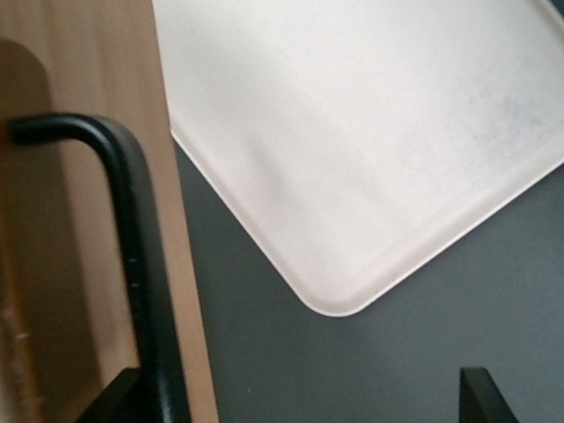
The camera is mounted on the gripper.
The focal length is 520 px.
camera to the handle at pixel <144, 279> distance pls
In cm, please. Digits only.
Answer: 14.1
